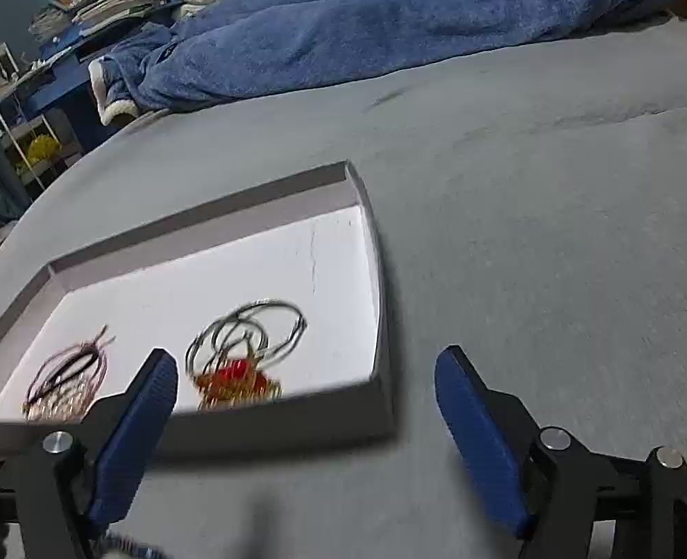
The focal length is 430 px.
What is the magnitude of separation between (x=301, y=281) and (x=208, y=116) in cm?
72.9

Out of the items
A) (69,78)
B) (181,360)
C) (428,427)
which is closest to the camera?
(428,427)

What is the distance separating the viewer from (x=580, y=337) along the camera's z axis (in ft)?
0.536

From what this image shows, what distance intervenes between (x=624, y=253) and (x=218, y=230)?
273mm

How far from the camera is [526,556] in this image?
5.0cm

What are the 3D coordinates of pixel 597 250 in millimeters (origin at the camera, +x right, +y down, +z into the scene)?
(137, -13, 200)

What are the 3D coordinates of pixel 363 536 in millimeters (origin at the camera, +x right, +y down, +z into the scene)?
(9, 88, 127)

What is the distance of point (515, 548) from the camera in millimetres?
108

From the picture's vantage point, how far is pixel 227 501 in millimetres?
150

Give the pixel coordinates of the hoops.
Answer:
(249,330)

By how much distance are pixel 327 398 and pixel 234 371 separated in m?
0.067

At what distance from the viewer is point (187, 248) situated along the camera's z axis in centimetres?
31.8

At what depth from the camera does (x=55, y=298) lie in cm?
32.8

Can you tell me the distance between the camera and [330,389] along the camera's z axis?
0.448 feet

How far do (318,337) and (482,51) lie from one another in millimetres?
716

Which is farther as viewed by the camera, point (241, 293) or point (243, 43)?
point (243, 43)

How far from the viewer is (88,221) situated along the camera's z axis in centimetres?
50.2

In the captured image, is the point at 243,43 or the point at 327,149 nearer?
the point at 327,149
